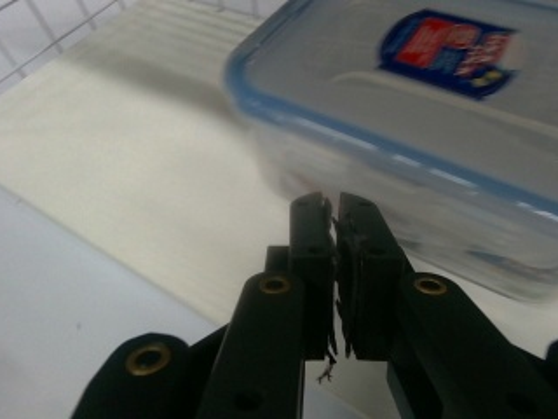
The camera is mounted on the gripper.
The camera depth at the blue-rimmed snap lid at pixel [482, 131] is 9 centimeters.
The camera depth at the point at [400, 316] is 7 centimeters.
The camera depth at the point at [258, 224] is 14 centimeters.
